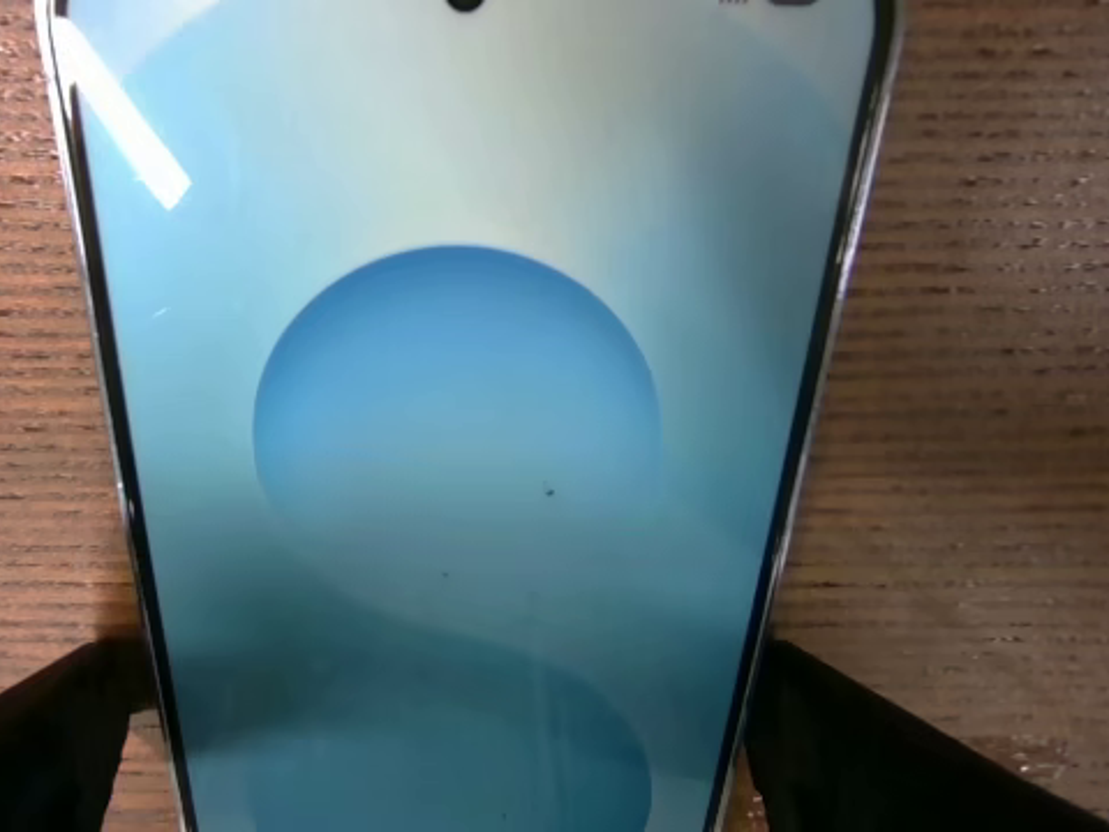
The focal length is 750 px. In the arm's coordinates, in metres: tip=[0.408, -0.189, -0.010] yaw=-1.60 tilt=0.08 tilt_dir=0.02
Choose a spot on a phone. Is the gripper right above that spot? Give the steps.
Phone: pixel (465, 218)
Spot straight below the gripper: (435, 683)
Error right in the picture: about 0.002 m
Error up in the picture: about 0.058 m
Picture right, in the arm's axes = (cos(yaw), sin(yaw)) = (cos(-1.60), sin(-1.60)) = (-0.029, -1.000)
Picture up, in the arm's axes = (-sin(yaw), cos(yaw)) = (1.000, -0.029)
Move = error right * picture right + error up * picture up = 0.002 * (-0.029, -1.000) + 0.058 * (1.000, -0.029) = (0.058, -0.004) m
New position = tip + move = (0.408, -0.189) + (0.058, -0.004) = (0.466, -0.193) m
Length of the move = sqrt(0.058^2 + (-0.004)^2) = 0.058 m
Lined up (within 0.02 m)? 0.058 >= 0.02, so no
